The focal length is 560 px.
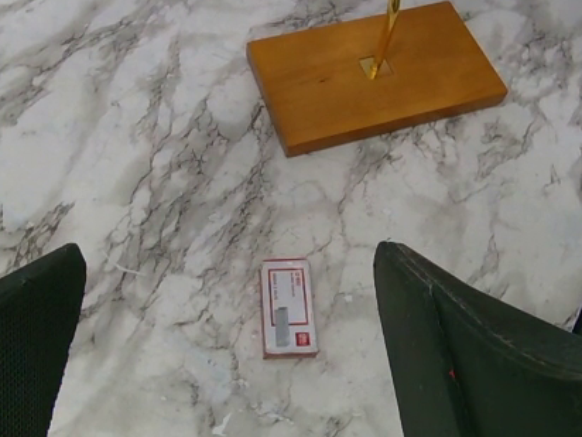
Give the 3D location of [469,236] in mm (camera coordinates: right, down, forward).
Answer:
(144, 14, 459)

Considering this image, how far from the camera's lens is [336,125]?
0.474 meters

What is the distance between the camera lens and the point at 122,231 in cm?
43.3

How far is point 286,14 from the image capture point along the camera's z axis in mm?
549

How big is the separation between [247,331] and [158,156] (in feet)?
0.550

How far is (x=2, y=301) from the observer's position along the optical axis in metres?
0.098

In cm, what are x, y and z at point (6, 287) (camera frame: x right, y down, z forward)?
(-5.5, 1.3, 10.4)

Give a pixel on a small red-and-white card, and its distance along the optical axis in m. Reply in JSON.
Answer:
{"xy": [288, 307], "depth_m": 0.405}

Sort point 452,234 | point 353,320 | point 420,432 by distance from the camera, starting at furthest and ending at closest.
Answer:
point 452,234 > point 353,320 > point 420,432

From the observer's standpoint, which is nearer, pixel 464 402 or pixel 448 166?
pixel 464 402

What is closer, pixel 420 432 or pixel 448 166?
pixel 420 432

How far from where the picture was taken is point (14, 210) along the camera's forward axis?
0.433 metres

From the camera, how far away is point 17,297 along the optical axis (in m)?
0.103

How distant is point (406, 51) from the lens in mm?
516

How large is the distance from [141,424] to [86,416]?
38mm

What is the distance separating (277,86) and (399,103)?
108 millimetres

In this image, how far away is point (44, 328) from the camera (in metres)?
0.117

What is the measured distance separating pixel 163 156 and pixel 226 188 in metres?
0.063
